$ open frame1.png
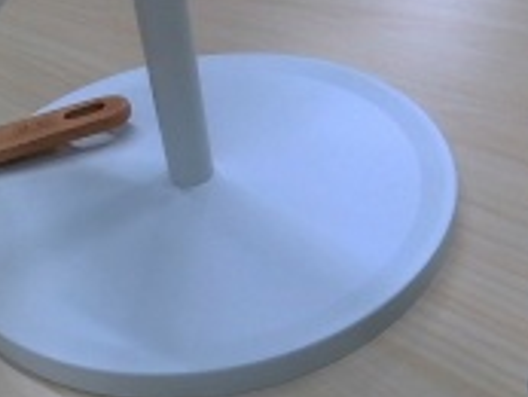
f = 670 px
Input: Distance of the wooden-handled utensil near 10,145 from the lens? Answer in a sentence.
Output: I'd estimate 291 millimetres.
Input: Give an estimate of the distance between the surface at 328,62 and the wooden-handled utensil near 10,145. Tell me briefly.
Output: Approximately 158 millimetres.
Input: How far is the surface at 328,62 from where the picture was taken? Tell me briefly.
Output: Estimated at 337 millimetres.
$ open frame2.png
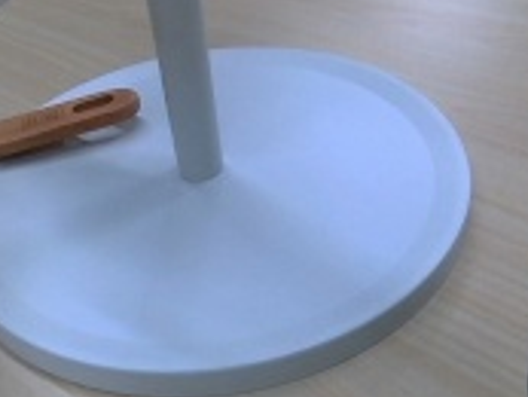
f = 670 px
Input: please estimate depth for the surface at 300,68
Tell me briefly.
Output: Roughly 334 millimetres from the viewpoint.
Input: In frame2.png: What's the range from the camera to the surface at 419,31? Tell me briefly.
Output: Around 379 millimetres.
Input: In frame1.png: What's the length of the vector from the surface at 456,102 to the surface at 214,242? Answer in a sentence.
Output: I'd say 147 millimetres.
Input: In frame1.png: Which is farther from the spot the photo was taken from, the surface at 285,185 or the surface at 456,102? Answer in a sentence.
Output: It would be the surface at 456,102.
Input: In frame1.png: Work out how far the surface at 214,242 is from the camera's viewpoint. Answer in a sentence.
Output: The depth is 244 millimetres.
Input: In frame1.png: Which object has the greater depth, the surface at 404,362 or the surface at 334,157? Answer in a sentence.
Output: The surface at 334,157, it's more distant.
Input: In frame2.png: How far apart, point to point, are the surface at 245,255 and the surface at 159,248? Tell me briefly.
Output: Roughly 32 millimetres in a straight line.
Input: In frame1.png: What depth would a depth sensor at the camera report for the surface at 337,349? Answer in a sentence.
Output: It's 208 millimetres away.
